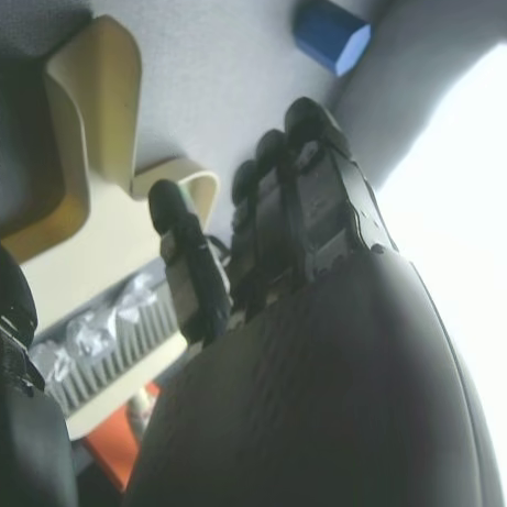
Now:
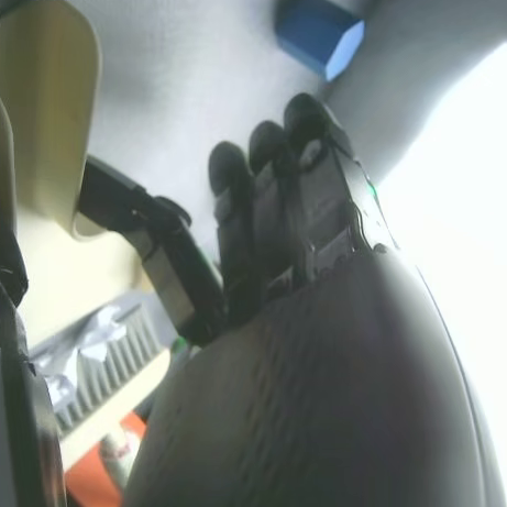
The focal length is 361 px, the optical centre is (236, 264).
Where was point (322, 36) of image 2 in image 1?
[333, 38]
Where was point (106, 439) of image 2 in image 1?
[132, 400]
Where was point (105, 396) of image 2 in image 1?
[134, 360]
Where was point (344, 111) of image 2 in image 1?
[355, 107]
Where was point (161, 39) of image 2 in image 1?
[199, 41]
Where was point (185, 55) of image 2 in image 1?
[217, 54]
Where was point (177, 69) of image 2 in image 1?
[211, 66]
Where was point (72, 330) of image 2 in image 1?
[112, 291]
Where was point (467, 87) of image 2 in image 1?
[467, 83]
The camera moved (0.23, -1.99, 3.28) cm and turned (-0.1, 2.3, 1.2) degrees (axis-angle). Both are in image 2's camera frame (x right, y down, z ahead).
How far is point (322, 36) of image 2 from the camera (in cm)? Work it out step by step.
Match in image 1: (333, 38)
Lens distortion: small
With the camera's turn undone = (333, 38) rotated by (0.1, -2.3, -1.2) degrees = (313, 37)
Parallax in x = 313 - 322 = -9 px, too small to triangulate
Estimated depth ≈ 18.0 cm
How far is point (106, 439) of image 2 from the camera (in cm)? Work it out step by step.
Match in image 1: (132, 400)
Lens distortion: small
With the camera's turn undone = (132, 400) rotated by (0.1, -2.3, -1.2) degrees = (119, 403)
Parallax in y = 403 - 439 = -36 px
Pixels from centre = 403 - 264 = 139 px
Depth = (focal length · move down - pixels from centre · move ahead) / parallax = (361 · (-1.99) - 139 · 3.28) / (-36) = (-718.39 - 455.92) / (-36) = -1174.31 / (-36) = 32.6 cm
